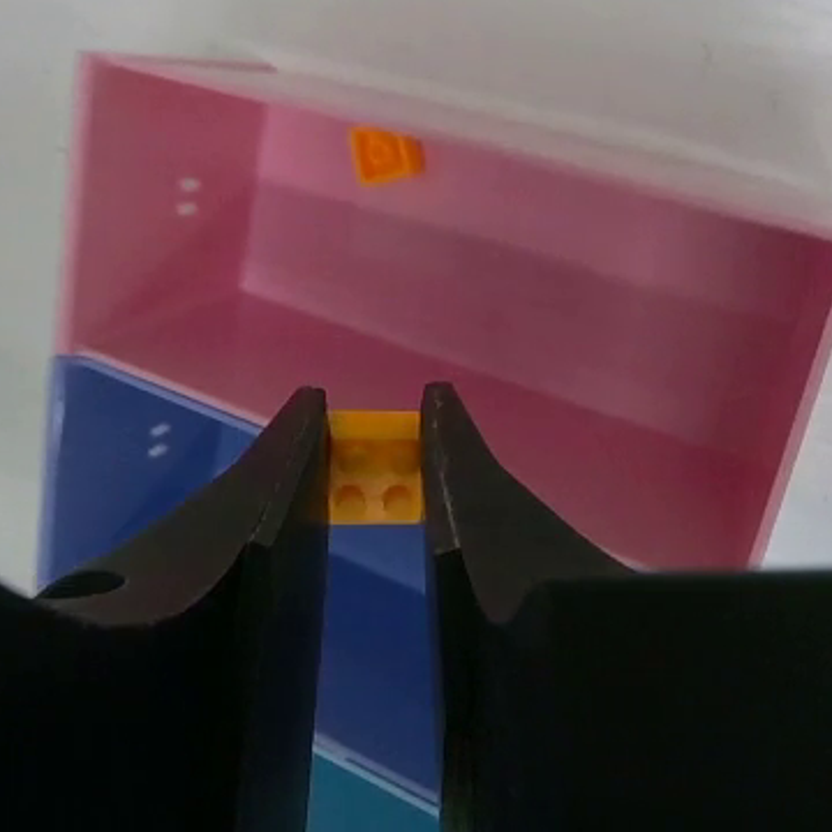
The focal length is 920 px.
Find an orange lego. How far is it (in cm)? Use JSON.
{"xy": [375, 470], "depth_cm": 13.2}
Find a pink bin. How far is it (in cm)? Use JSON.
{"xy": [592, 303], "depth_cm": 24.0}
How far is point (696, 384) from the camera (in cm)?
23.3
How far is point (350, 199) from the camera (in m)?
0.264
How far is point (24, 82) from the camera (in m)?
0.309
